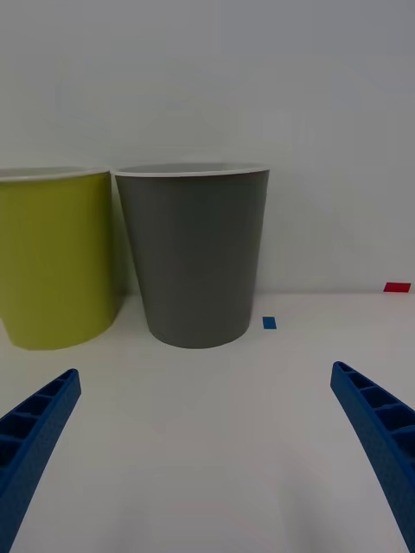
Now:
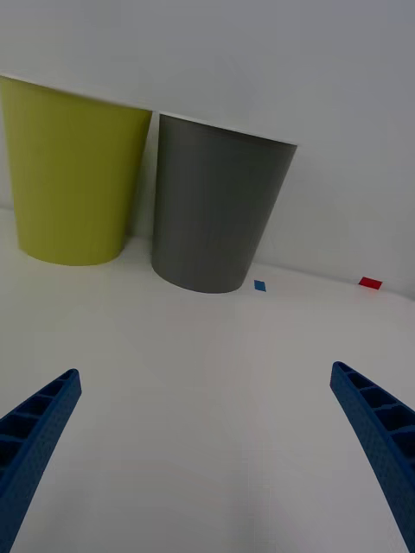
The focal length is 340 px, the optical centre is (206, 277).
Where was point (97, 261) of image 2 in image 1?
[88, 335]
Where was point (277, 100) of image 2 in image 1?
[241, 123]
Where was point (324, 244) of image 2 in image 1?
[333, 257]
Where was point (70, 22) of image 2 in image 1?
[15, 104]
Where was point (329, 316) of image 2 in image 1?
[353, 343]
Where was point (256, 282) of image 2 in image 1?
[264, 318]
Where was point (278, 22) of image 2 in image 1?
[221, 44]
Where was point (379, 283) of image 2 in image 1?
[408, 285]
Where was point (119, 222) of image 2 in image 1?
[103, 290]
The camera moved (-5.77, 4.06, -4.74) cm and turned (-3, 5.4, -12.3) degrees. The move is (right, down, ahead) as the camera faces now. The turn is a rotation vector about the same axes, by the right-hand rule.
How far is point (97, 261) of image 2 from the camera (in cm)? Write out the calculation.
Same point in image 1: (88, 335)
Lens distortion: small
Without the rotation = (88, 335) rotated by (3, -5.4, 12.3) degrees = (44, 288)
Parallax in x = 44 - 97 = -53 px
Pixels from centre = 44 - 206 = -162 px
Depth = (focal length * move right - pixels from centre * move ahead) / parallax = (340 * (-5.77) - (-162) * (-4.74)) / (-53) = (-1961.8 - 767.88) / (-53) = -2729.68 / (-53) = 51.5 cm
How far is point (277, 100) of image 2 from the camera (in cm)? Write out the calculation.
Same point in image 1: (241, 123)
Lens distortion: small
Without the rotation = (241, 123) rotated by (3, -5.4, 12.3) degrees = (244, 111)
Parallax in x = 244 - 277 = -33 px
Pixels from centre = 244 - 206 = 38 px
Depth = (focal length * move right - pixels from centre * move ahead) / parallax = (340 * (-5.77) - 38 * (-4.74)) / (-33) = (-1961.8 - (-180.12)) / (-33) = -1781.68 / (-33) = 54.0 cm
